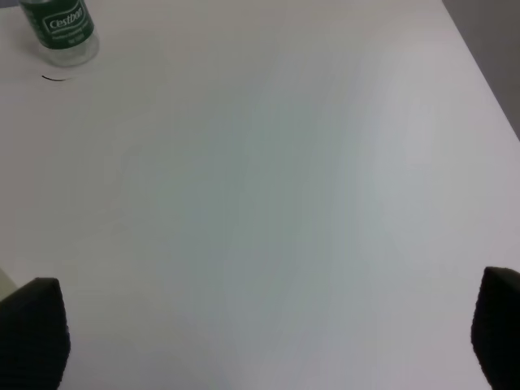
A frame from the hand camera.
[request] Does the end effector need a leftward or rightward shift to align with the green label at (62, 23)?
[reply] left
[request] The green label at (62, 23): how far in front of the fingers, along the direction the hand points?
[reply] 38.3 centimeters
